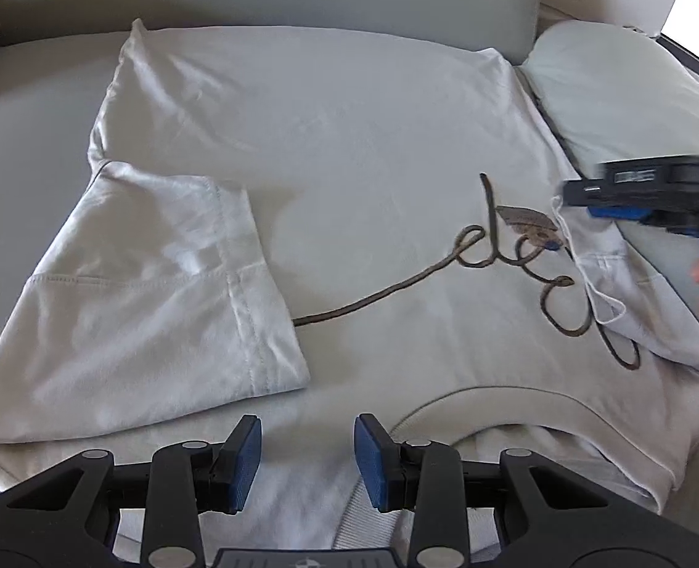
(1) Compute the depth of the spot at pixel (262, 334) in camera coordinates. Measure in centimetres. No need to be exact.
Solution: approximately 20 cm
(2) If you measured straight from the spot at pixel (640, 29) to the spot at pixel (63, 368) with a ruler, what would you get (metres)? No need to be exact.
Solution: approximately 1.00 m
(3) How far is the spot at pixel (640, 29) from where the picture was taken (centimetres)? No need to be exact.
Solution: approximately 65 cm
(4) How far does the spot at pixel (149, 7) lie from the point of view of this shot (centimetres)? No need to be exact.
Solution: approximately 48 cm
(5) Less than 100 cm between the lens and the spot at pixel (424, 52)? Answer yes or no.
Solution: yes
